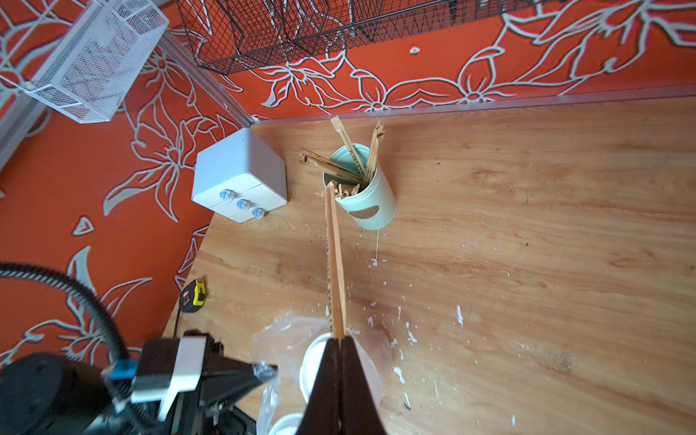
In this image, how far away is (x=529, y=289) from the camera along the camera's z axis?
0.40 metres

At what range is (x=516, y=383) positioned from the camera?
14.26 inches

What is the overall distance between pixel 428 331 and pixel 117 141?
0.82m

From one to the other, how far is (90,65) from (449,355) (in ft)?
2.58

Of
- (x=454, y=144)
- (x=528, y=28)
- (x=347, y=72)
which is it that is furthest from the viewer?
(x=347, y=72)

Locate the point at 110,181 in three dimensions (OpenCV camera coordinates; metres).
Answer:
(-0.567, -0.071, 0.599)

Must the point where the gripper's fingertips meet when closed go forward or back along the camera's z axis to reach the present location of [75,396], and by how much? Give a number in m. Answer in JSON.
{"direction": "forward", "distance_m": 0.156}

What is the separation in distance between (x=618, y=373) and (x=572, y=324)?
0.06 metres

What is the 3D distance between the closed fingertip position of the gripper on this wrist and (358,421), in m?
0.04

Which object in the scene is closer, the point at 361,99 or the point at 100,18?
the point at 100,18

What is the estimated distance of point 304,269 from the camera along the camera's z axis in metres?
0.58

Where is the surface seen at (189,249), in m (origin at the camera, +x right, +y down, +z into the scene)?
(-0.486, 0.111, 0.785)

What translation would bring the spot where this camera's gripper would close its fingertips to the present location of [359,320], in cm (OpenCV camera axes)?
(3.6, 15.2, 39.1)

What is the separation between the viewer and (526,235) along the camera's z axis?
1.395 ft

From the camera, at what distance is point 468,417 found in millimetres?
370

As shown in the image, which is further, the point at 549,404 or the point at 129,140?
the point at 129,140

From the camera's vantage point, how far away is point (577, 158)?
435 millimetres

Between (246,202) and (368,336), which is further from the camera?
(246,202)

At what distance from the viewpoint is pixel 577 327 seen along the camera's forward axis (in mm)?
358

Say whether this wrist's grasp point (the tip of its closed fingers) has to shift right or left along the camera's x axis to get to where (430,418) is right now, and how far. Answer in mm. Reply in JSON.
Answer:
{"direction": "right", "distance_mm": 142}

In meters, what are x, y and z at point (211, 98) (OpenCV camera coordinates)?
(-0.427, -0.349, 0.803)

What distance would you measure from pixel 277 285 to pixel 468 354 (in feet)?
1.37

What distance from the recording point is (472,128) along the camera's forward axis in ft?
1.76

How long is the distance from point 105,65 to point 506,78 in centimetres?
78.8

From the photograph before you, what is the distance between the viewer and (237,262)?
67.4 centimetres

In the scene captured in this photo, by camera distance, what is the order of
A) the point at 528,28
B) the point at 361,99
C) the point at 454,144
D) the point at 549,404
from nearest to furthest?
the point at 549,404 → the point at 528,28 → the point at 454,144 → the point at 361,99

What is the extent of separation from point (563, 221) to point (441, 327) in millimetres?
265
